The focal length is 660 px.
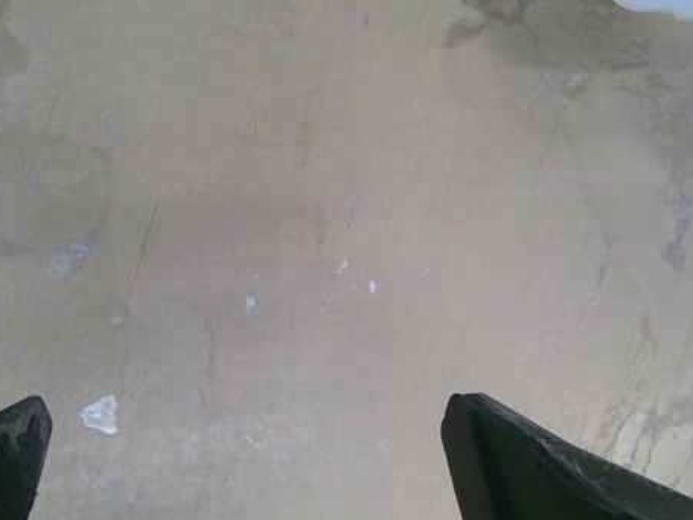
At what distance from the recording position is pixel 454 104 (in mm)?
377

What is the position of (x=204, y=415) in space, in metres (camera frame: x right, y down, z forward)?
(-0.067, 0.073, 0.299)

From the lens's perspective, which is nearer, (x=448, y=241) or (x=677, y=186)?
(x=448, y=241)

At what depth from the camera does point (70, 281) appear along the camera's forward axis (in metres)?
0.27

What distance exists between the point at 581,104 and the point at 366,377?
22.9 centimetres

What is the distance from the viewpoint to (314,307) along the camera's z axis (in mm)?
331

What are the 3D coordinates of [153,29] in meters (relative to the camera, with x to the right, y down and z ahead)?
(-0.084, -0.099, 0.282)

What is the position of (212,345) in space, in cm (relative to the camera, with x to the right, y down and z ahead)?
(-6.3, 4.0, 30.0)

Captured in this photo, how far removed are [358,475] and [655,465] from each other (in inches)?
10.66

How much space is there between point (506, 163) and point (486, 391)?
0.14 m

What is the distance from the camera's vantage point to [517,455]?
0.389ft

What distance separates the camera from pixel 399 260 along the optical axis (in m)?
0.36

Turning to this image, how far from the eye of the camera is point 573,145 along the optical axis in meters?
0.43

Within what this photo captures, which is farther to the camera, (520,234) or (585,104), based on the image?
(585,104)

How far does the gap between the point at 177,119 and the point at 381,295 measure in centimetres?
13.9

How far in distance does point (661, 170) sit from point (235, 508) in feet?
1.23

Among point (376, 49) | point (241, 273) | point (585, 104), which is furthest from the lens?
point (585, 104)

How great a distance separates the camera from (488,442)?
13.4 cm

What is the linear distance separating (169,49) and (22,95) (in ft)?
0.22

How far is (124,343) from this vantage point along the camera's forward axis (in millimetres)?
278

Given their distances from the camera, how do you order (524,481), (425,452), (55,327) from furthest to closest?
(425,452), (55,327), (524,481)

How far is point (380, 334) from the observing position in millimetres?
353
